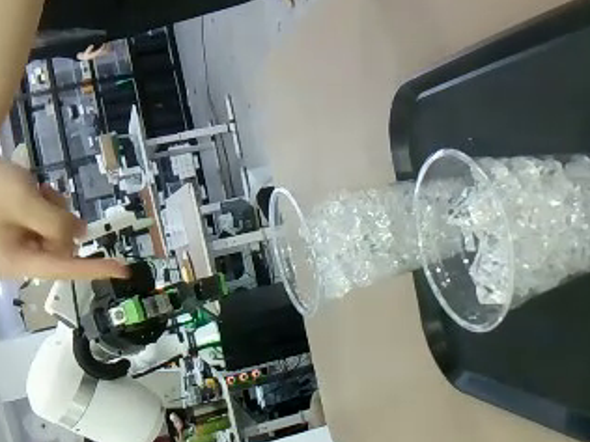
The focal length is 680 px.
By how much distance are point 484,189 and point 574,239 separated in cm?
5.0

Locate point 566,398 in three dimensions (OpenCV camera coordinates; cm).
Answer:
(20.9, 12.9, 47.8)

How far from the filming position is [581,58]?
1.283 ft

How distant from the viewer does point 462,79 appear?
1.724 ft

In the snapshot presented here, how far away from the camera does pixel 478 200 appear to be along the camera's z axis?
0.326 m

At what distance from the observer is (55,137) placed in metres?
4.931

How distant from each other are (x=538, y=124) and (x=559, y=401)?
0.210 meters

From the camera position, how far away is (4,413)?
5.071 metres

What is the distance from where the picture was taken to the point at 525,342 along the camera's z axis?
1.753 feet

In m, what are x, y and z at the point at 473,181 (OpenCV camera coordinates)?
(0.090, -0.021, 0.337)

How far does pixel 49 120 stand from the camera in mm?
4930

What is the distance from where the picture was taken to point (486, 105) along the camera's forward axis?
0.515m

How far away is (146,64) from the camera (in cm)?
506.8

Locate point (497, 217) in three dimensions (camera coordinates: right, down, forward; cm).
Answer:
(9.6, -0.3, 31.4)
